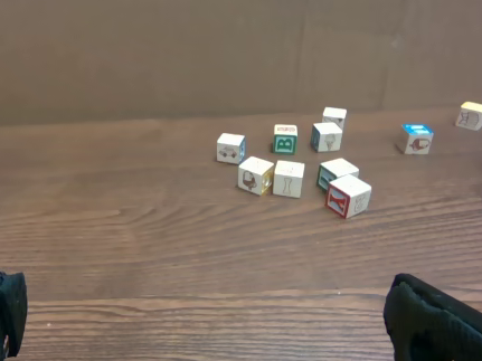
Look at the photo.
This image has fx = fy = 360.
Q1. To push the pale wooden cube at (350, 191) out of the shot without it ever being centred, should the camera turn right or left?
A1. left

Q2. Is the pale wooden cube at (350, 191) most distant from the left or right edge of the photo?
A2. left

